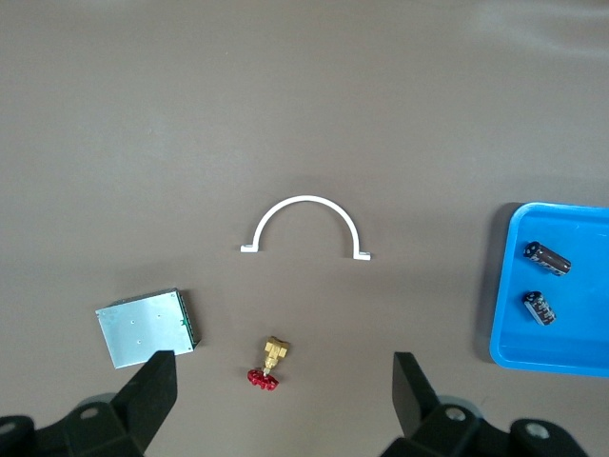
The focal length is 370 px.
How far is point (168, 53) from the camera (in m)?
0.551
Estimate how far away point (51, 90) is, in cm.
55.8
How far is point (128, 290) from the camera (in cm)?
59.5
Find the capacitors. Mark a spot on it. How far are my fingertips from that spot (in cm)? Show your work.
Where the fingertips would meet: at (284, 372), depth: about 16.4 cm
Capacitors: at (546, 257), depth: about 55.4 cm
Ahead = object depth - fingertip depth = 55.4 - 16.4 = 39.0 cm
Right of the fingertips: about 37.2 cm
Down from the fingertips: about -2.5 cm
Straight-line distance = sqrt(ahead^2 + right^2 + down^2) = sqrt(39.0^2 + 37.2^2 + (-2.5)^2) = 54.0 cm
